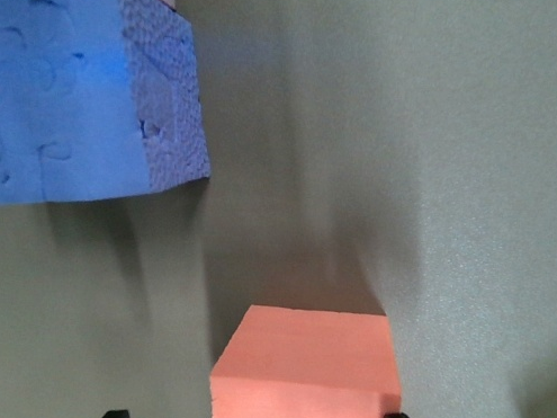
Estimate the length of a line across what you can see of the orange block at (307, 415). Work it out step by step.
Actual size ≈ 5.5 cm
Opposite edges: (213, 415), (383, 415)
Size in the image = 383 - 213 = 170 px
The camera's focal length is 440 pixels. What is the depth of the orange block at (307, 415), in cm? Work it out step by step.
Depth = focal length · actual size / size in the image = 440 · 5.5 / 170 = 14.2 cm
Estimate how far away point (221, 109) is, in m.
0.174
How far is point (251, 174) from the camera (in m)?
0.180
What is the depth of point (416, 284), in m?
0.184
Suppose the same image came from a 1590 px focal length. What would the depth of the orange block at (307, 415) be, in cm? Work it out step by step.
Depth = focal length · actual size / size in the image = 1590 · 5.5 / 170 = 51.4 cm
